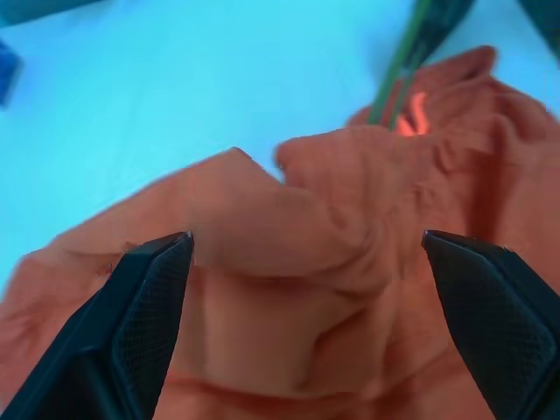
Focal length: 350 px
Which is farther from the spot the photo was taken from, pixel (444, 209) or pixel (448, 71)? That would be pixel (448, 71).
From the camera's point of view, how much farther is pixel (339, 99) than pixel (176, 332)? About 210 mm.
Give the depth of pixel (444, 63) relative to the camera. The depth is 259 mm.
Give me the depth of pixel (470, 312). Roughly 81 mm from the viewpoint.
